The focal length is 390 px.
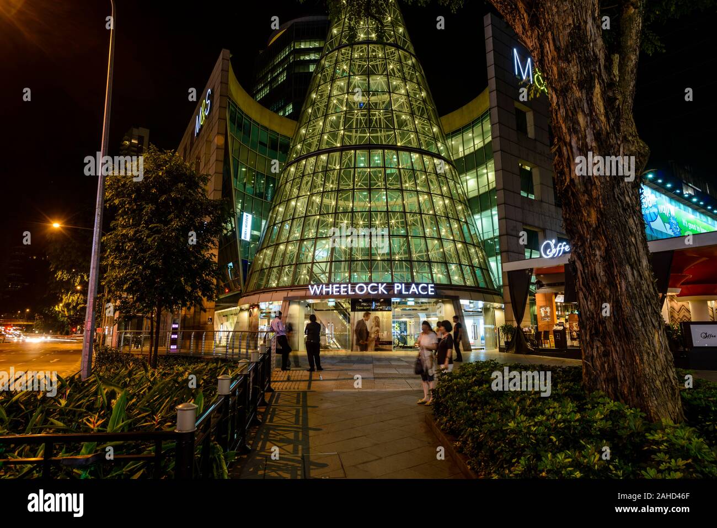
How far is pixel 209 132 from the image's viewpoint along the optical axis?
1377 inches

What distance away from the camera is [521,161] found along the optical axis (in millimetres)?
30734

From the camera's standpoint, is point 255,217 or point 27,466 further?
point 255,217

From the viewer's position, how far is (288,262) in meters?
25.0

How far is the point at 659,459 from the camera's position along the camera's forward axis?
10.4ft

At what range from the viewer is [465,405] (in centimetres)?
604

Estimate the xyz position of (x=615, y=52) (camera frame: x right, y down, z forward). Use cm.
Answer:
(401, -330, 600)

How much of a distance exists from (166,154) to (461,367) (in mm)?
13660

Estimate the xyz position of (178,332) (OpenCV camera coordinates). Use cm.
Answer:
(-994, 381, 2125)

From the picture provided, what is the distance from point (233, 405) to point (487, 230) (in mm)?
31769

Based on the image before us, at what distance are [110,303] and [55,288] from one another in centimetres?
2173

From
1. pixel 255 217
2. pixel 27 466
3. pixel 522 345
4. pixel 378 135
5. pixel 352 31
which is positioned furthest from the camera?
pixel 255 217

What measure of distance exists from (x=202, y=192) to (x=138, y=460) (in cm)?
1449

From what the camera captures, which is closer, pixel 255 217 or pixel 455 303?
pixel 455 303

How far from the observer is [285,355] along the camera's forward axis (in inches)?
556

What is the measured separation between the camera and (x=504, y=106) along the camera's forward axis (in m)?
30.3

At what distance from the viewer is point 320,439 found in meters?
6.47

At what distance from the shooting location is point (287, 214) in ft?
90.2

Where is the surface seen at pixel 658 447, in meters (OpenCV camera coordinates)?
(2.65, 1.62, 3.40)

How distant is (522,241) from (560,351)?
10.9 m

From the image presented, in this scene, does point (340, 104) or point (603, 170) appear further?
point (340, 104)

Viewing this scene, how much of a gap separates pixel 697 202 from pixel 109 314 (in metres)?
69.6

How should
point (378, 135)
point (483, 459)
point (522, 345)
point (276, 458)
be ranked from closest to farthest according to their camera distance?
point (483, 459)
point (276, 458)
point (522, 345)
point (378, 135)
